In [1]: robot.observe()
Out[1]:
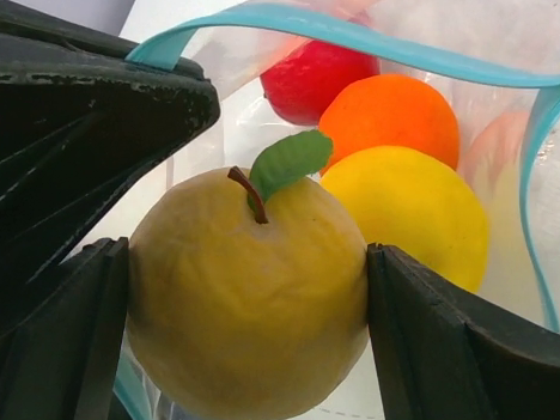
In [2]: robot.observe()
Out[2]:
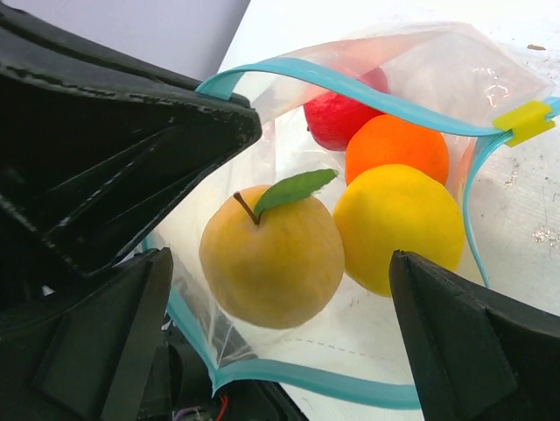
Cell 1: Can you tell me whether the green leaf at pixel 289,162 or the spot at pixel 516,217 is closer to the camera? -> the green leaf at pixel 289,162
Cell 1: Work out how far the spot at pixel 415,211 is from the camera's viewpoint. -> Maybe 19 cm.
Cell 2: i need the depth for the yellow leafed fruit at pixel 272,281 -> Roughly 18 cm from the viewpoint.
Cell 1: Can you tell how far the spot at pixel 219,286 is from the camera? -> Around 13 cm.
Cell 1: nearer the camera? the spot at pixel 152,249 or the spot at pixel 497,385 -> Pretty sure it's the spot at pixel 497,385.
